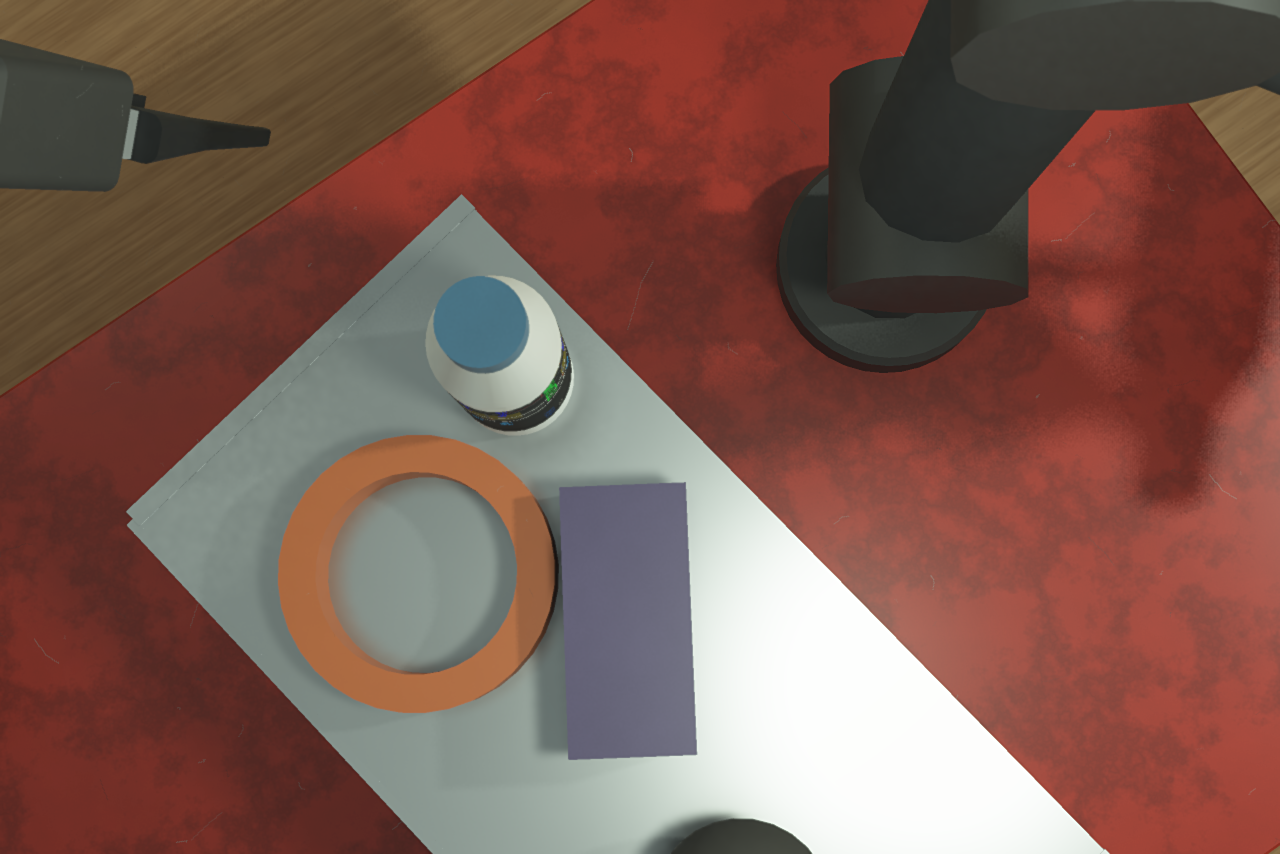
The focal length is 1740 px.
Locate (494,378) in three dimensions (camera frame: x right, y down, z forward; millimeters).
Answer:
(-48, -16, 577)

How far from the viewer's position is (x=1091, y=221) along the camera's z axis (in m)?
1.006

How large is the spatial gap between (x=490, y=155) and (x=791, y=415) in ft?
0.763

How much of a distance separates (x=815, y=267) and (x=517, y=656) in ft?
1.293

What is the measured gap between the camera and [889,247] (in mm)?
781

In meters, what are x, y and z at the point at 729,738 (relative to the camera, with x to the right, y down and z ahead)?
(0.034, 0.120, 0.667)

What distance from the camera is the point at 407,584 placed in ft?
2.218

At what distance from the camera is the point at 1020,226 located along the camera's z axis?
0.795 m

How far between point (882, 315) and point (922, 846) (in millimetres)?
372

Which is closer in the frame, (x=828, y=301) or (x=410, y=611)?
(x=410, y=611)

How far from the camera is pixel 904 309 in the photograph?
85.6cm

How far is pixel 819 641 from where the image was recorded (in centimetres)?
67.0

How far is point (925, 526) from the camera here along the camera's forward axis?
3.242ft

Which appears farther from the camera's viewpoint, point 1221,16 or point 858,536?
point 858,536

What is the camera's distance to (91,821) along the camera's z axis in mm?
979

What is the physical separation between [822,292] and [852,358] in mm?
40

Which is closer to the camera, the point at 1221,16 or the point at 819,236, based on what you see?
the point at 1221,16
